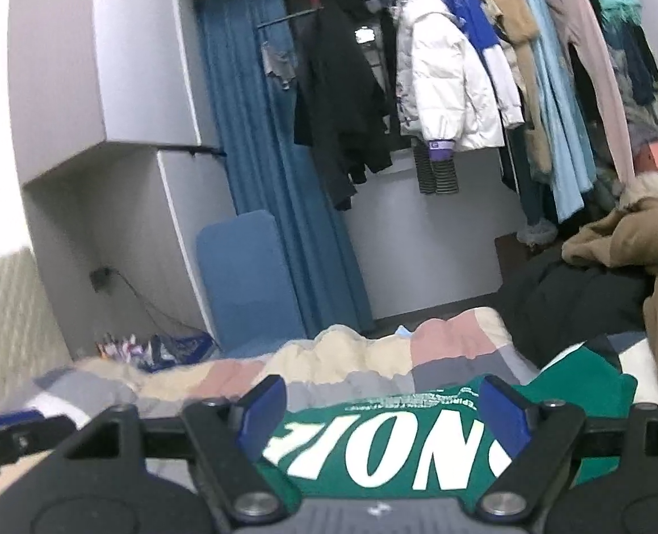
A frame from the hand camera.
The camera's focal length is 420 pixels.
What's the depth of the spot at pixel column 297, row 163 in this frame? Report lengths in metres.
about 2.58 m
How distant is the spot at pixel column 336, row 149 from the spot at pixel column 233, row 304? Report lengths in metres.
about 0.82 m
Quick one: depth of the spot at pixel column 54, row 88? Report lengths in metres.
about 1.22 m
Checking: how far is the spot at pixel column 648, row 40 from my camera right now? Report lengths in metres.
about 1.71 m
Judge whether the spot at pixel column 233, row 304 lies more than 1 m away from the camera.
yes
Distance of the spot at pixel column 336, row 149 from camera < 3 m?
yes
Is distance camera to the spot at pixel column 73, row 331 smaller than 0.92 m?
no
Compute the depth of the spot at pixel column 599, row 35 in camera coordinates. Report lengths in metres.
about 1.28 m
